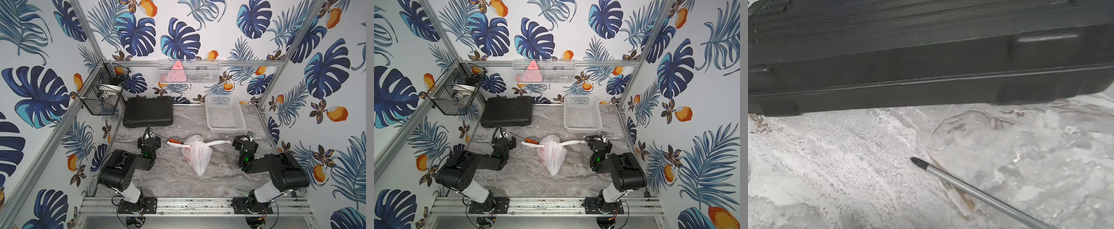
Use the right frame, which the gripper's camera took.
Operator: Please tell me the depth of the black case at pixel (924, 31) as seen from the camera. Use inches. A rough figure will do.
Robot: 7 inches from the camera.
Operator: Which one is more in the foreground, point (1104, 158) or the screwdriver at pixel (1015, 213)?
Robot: The screwdriver at pixel (1015, 213) is closest.
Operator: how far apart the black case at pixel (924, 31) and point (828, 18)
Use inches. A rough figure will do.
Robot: About 4 inches, straight-line.
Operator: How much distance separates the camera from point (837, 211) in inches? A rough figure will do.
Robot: That's 7 inches.
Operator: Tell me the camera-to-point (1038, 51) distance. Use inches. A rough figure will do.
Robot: 7 inches or so.
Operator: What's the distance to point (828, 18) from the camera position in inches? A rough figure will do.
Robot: Roughly 8 inches.
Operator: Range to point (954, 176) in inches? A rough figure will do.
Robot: About 7 inches from the camera.
